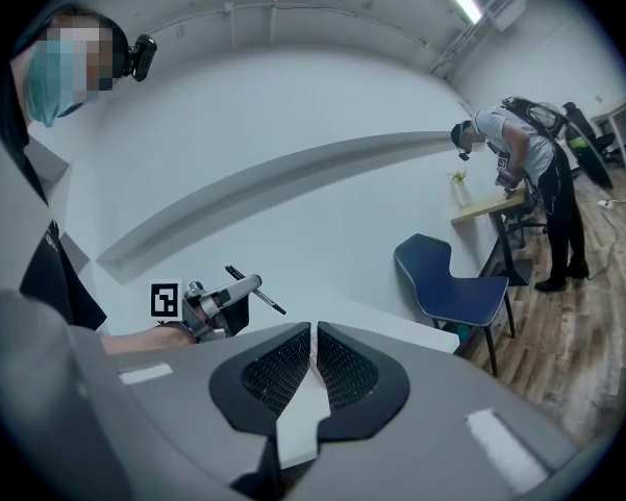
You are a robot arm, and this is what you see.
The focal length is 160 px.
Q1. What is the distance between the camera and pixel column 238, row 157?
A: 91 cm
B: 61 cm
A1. B: 61 cm

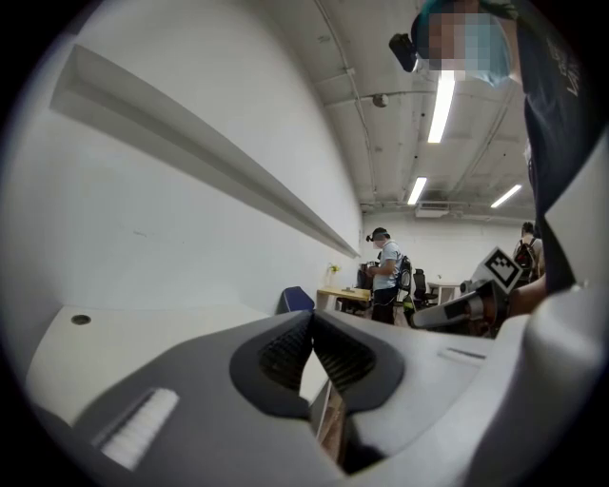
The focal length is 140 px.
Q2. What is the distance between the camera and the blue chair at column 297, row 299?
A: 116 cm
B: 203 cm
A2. A: 116 cm

